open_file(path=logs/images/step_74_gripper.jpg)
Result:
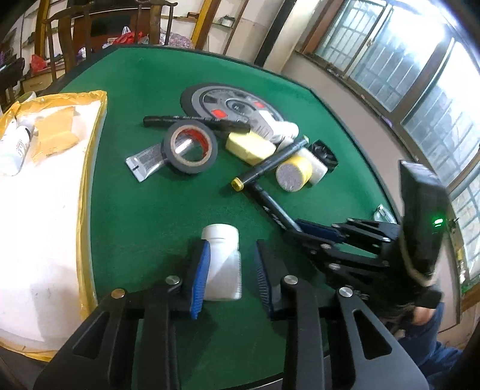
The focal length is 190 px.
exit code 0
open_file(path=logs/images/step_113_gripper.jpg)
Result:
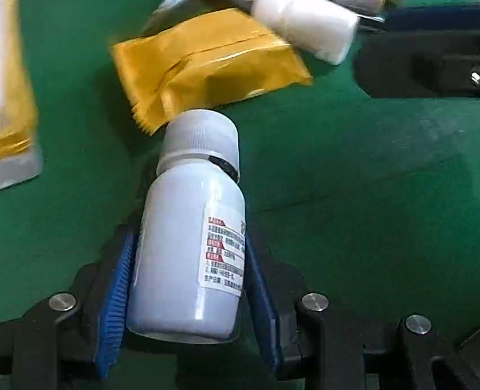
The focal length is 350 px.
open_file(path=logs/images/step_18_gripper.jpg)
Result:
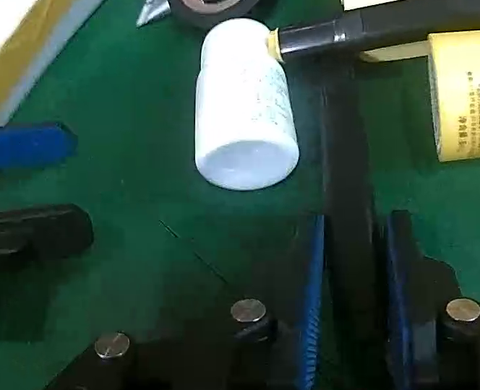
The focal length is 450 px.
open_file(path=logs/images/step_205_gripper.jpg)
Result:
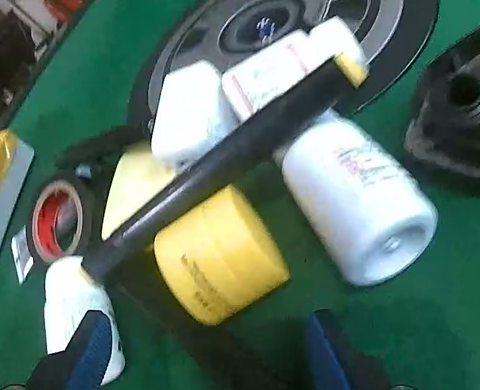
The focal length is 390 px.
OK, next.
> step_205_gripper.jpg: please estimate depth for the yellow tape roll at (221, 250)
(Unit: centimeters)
12 centimetres
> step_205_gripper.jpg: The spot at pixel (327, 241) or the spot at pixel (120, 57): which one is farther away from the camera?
The spot at pixel (120, 57)
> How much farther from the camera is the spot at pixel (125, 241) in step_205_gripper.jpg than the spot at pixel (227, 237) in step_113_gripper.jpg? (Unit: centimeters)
4 centimetres
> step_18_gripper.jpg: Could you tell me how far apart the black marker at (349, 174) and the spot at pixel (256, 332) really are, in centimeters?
6 centimetres
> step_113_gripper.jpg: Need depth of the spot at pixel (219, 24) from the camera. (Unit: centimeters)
15 centimetres
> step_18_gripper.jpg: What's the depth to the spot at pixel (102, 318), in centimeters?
16 centimetres
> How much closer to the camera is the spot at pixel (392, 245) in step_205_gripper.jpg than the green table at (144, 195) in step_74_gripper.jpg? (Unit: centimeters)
5 centimetres
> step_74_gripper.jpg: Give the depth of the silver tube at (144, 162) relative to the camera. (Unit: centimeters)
18 centimetres
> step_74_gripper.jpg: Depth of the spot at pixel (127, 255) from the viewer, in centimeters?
13 centimetres
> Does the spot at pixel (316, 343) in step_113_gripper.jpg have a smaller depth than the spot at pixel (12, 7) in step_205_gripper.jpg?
Yep
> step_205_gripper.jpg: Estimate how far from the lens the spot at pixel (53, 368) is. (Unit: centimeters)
8 centimetres
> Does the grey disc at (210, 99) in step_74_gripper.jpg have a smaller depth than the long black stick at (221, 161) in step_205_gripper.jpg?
Nope
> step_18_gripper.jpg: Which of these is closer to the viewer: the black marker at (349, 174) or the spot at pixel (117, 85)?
The black marker at (349, 174)
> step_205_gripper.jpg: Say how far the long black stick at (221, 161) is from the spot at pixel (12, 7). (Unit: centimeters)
337 centimetres
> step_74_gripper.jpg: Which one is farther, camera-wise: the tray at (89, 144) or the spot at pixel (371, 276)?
The tray at (89, 144)
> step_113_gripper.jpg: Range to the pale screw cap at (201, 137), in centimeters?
12 centimetres
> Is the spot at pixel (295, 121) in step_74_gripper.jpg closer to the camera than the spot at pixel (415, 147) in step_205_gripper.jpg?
Nope
